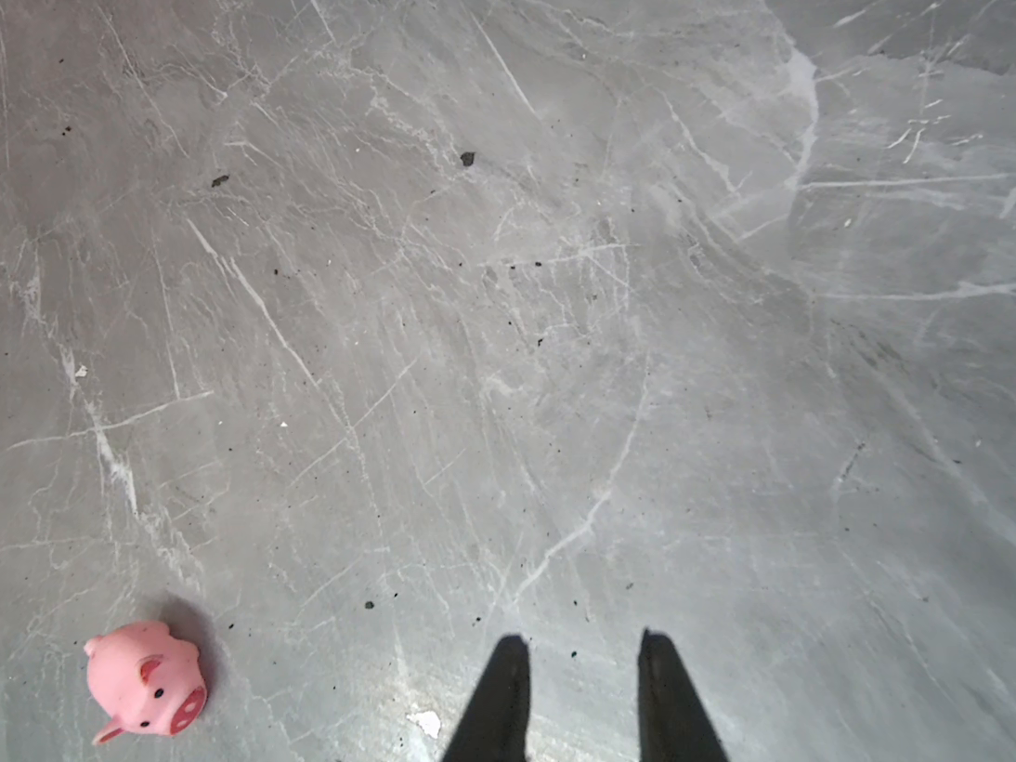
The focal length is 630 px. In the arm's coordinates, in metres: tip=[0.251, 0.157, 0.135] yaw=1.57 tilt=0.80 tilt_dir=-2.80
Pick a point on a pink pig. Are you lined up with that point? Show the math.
Pink pig: at (147, 681)
Where the gripper would land, going straight down: (697, 573)
Gap right in the picture ~ -0.206 m
Gap up in the picture ~ -0.039 m
Picture right, in the arm's axes = (cos(yaw), sin(yaw)) = (cos(1.57), sin(1.57)) = (0.001, 1.000)
Picture up, in the arm's axes = (-sin(yaw), cos(yaw)) = (-1.000, 0.001)
Move = gap right * picture right + gap up * picture up = -0.206 * (0.001, 1.000) + (-0.039) * (-1.000, 0.001) = (0.039, -0.206) m
Goal = tip + move = (0.251, 0.157) + (0.039, -0.206) = (0.290, -0.049) m
Distance to move = sqrt(0.039**2 + (-0.206)**2) = 0.210 m
Lined up (within 0.02 m)? 0.210 >= 0.02, so no
